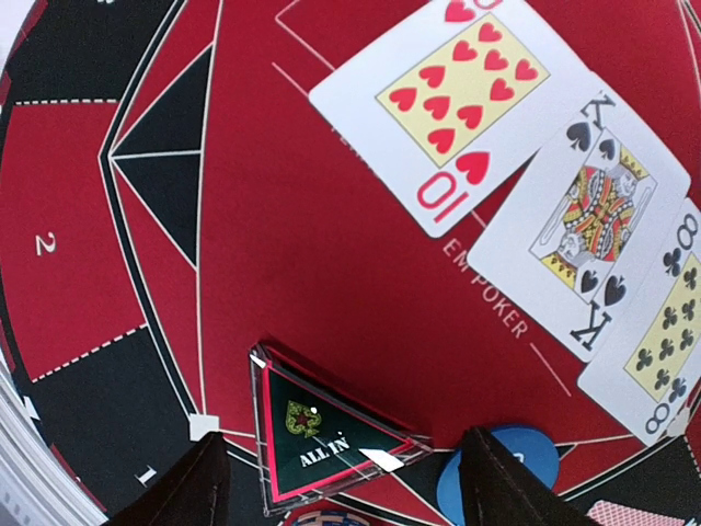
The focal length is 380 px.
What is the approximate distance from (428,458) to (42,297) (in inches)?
6.85

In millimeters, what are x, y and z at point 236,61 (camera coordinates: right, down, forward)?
(-37, -70, 118)

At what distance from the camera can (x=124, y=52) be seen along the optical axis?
12.1cm

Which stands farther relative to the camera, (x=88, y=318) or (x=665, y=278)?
(x=88, y=318)

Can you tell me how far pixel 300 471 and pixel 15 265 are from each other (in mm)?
157

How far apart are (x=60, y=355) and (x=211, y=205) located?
102 mm

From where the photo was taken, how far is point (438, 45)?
111 millimetres

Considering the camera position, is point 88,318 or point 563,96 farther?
point 88,318

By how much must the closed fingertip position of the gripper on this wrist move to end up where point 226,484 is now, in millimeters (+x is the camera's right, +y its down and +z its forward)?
(-33, 11, -4)

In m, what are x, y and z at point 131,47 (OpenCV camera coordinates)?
(-0.085, -0.086, 0.121)

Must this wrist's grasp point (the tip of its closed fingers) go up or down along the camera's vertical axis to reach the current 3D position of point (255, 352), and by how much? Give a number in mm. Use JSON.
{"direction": "up", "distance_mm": 22}

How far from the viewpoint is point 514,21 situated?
0.353ft

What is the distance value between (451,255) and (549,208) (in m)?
0.038

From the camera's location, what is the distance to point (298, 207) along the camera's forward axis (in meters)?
0.119

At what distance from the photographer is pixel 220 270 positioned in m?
0.123

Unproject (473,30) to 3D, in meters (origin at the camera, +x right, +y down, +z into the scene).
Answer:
(0.046, -0.080, 0.109)

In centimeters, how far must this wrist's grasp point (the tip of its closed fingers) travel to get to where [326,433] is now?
2.5

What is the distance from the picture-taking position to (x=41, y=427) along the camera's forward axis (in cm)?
13.8

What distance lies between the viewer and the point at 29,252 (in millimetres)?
131

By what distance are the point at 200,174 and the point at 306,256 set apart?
0.152ft

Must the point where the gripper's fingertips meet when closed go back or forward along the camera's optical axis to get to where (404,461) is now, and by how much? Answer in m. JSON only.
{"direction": "forward", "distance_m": 0.021}

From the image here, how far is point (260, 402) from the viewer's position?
0.390 ft

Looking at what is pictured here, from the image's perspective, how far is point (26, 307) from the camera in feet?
0.437
